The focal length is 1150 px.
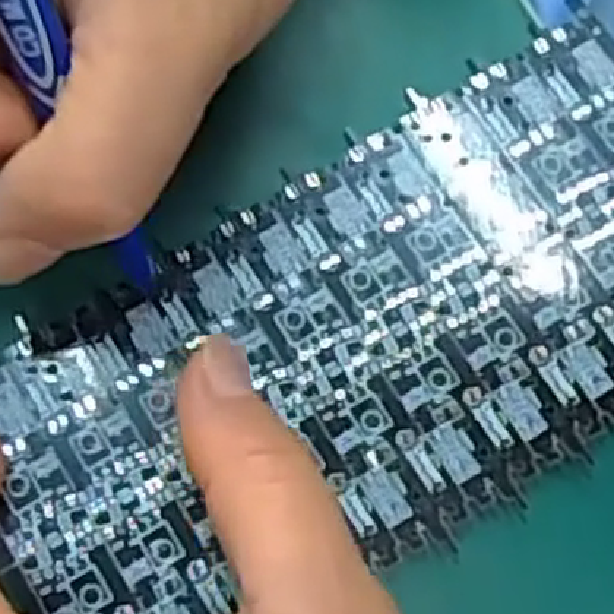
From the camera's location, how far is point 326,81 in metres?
0.243

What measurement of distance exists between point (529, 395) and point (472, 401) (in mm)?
11

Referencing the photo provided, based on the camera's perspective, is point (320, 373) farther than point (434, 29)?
No

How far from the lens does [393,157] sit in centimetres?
24.2

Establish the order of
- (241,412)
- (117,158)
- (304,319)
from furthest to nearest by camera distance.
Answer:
1. (304,319)
2. (241,412)
3. (117,158)

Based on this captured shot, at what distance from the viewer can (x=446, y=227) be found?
0.238 m

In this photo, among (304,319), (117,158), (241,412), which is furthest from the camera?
(304,319)

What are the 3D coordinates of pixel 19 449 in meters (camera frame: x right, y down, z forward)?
(-0.055, 0.028, 0.218)

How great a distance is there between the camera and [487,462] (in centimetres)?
22.6

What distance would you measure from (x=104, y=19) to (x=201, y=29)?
0.050ft

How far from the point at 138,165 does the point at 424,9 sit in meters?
0.099

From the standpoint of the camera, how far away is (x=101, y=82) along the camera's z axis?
6.90 inches

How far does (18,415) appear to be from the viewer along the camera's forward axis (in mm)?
219

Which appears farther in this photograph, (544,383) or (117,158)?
(544,383)

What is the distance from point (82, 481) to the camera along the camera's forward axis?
0.715ft

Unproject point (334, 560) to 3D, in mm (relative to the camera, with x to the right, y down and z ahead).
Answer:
(4, 42, 192)

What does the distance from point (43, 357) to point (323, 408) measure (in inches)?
2.21

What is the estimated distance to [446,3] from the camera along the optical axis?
9.91 inches

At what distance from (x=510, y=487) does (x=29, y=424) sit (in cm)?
9.3

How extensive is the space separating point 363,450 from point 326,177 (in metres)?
0.057

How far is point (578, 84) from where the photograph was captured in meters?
0.248

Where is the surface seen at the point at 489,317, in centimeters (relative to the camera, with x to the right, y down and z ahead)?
(3.6, 0.2, 23.4)

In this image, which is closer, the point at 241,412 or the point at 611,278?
the point at 241,412
